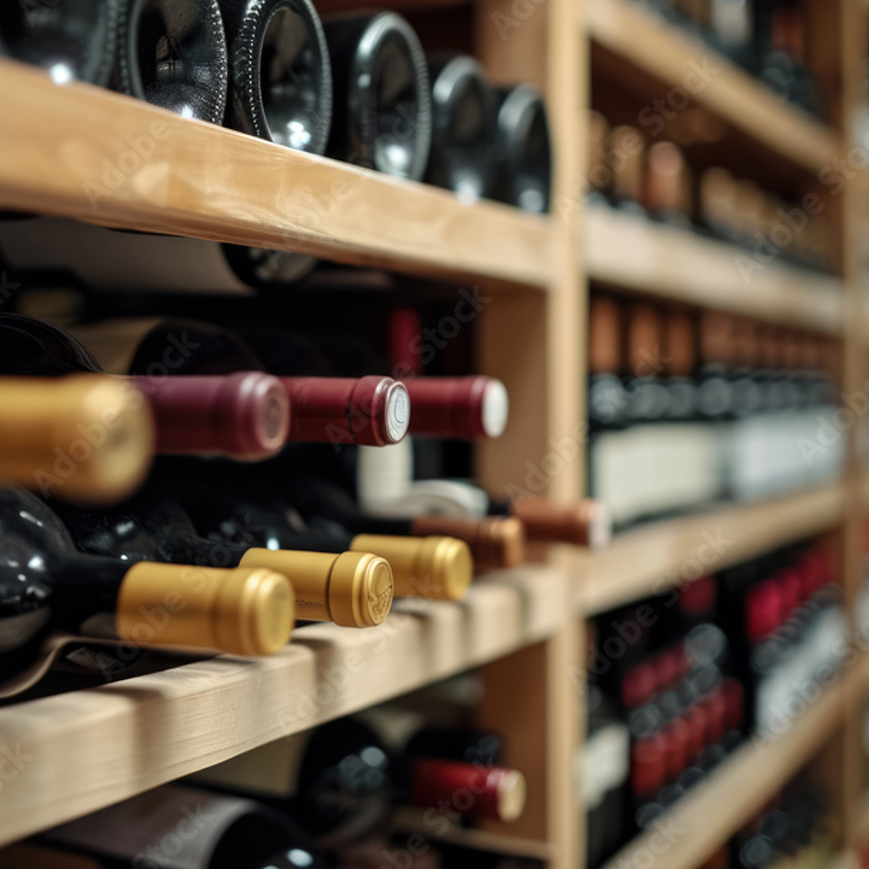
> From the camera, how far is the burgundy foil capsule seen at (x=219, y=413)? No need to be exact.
54 centimetres.
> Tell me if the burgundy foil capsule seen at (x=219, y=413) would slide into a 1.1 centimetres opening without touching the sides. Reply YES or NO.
NO.
